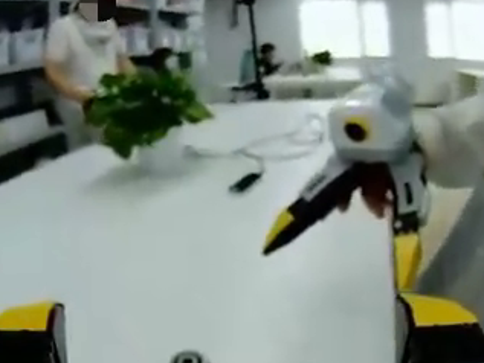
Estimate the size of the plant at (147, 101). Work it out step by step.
Real size ≈ 28.4 cm
Edges: (94, 127), (188, 81)
Size in pixels = sqrt((188 - 94)^2 + (127 - 81)^2) = 105 px
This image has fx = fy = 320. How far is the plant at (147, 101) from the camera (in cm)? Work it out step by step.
Distance from the camera = focal length * real size / size in pixels = 320 * 28.4 / 105 = 86.6 cm
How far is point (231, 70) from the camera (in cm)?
526.1
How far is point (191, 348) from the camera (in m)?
0.323
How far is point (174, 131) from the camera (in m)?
0.908
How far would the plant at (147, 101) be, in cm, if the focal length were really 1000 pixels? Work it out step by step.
Distance from the camera = focal length * real size / size in pixels = 1000 * 28.4 / 105 = 270.5 cm
